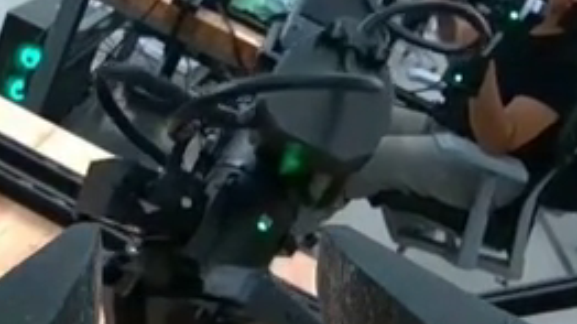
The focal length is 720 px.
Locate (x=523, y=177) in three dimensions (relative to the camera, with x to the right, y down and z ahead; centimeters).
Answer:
(60.0, 3.8, 202.0)

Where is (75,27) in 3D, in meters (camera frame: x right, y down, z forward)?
(-0.565, -0.357, 1.822)

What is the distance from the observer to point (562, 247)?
4.099 m

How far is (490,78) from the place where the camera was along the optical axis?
1892mm

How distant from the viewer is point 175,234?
1.157 ft

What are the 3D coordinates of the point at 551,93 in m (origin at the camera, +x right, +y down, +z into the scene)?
(0.647, -0.174, 1.937)

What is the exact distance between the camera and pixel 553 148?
6.664 feet

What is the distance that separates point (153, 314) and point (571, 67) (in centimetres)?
177.8

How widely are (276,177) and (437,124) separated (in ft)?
5.628

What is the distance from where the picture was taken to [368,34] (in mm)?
378

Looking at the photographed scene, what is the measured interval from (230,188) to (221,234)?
0.078 ft

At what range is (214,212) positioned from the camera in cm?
36.0

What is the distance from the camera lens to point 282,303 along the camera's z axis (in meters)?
0.319

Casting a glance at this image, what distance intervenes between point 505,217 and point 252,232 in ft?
6.135

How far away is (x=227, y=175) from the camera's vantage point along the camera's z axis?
36.8 cm

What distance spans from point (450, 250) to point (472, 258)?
2.42 inches

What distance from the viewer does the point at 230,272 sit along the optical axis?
0.325 meters
